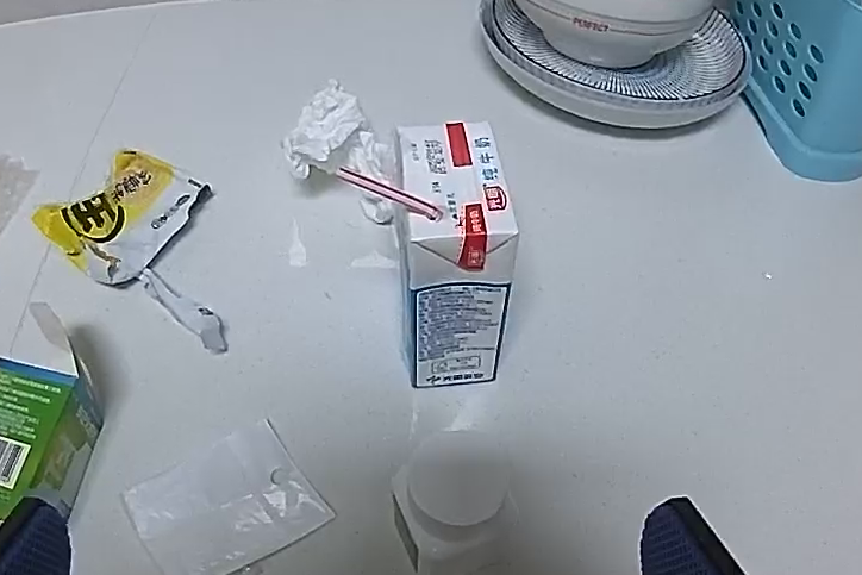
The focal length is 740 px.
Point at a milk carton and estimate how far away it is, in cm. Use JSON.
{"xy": [460, 261], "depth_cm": 27.4}
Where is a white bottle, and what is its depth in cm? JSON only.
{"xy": [453, 487], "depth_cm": 24.8}
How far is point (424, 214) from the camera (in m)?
0.269
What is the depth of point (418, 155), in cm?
28.8
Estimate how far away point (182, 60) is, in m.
0.522
